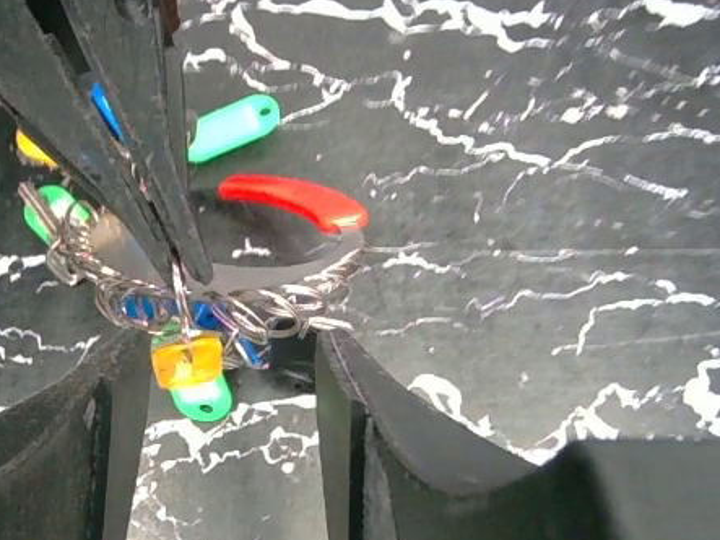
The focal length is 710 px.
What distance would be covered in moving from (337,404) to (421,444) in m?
0.025

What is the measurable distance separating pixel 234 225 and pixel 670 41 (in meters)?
0.231

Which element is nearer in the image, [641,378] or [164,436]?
[164,436]

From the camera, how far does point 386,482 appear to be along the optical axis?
0.071m

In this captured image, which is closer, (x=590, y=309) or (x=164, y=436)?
(x=164, y=436)

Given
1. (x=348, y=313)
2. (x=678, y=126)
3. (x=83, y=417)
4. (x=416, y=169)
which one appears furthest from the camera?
(x=678, y=126)

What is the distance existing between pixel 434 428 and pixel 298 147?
24.3cm

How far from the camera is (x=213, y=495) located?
268 mm

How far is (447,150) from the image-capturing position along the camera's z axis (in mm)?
328

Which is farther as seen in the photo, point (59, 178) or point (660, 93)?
point (660, 93)

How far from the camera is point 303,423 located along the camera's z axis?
281 millimetres

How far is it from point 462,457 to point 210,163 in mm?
254

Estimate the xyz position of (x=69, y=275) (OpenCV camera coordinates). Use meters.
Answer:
(-0.122, 0.002, 0.282)

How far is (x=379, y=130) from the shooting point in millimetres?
327

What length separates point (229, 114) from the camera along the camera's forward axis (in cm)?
30.8

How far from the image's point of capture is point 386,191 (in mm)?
318

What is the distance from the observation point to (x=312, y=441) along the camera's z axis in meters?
0.279

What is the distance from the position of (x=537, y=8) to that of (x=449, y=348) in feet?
0.590

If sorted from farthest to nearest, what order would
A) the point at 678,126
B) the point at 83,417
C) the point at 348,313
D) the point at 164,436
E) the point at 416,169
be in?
the point at 678,126 > the point at 416,169 > the point at 348,313 > the point at 164,436 > the point at 83,417

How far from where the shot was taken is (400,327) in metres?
0.299

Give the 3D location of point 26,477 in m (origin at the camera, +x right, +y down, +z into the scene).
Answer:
(-0.034, 0.021, 0.068)

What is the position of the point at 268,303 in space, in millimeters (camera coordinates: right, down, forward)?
(-28, 10, 209)

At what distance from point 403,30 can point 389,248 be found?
0.114m
